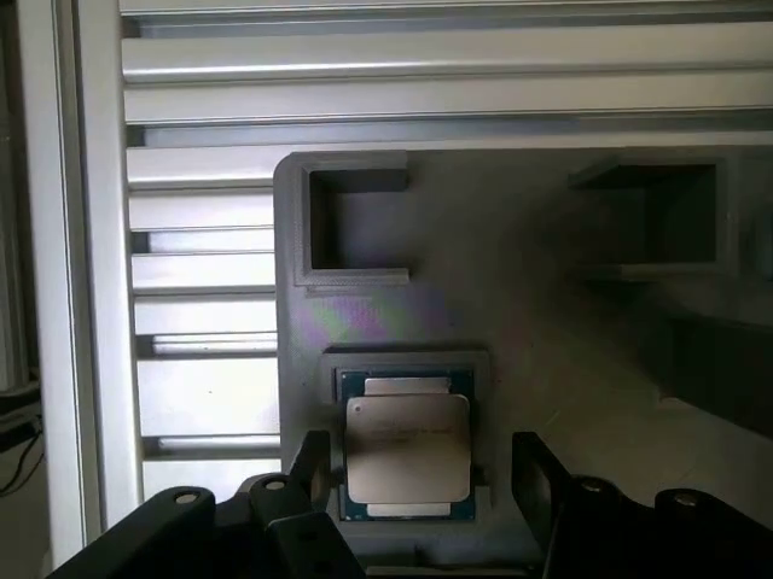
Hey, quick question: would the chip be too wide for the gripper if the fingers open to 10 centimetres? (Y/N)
N
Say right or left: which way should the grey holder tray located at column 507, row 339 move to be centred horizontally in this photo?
left
